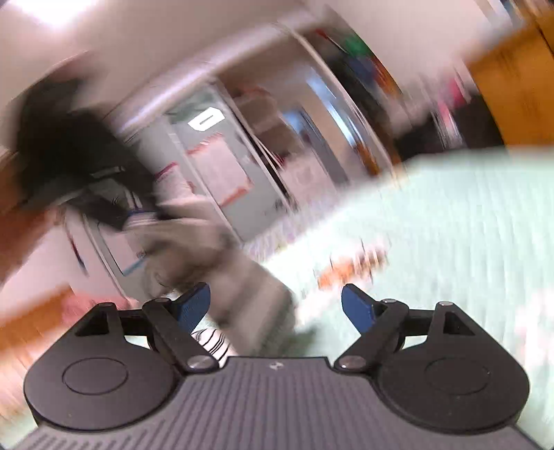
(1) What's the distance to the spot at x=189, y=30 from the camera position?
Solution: Its depth is about 1.74 metres.
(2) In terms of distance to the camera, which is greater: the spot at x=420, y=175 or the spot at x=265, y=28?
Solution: That would be the spot at x=265, y=28.
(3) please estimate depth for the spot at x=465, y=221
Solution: It's 0.21 metres away.
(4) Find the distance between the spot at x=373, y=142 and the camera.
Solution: Estimated at 2.16 metres.
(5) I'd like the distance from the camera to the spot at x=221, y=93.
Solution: It's about 2.19 metres away.
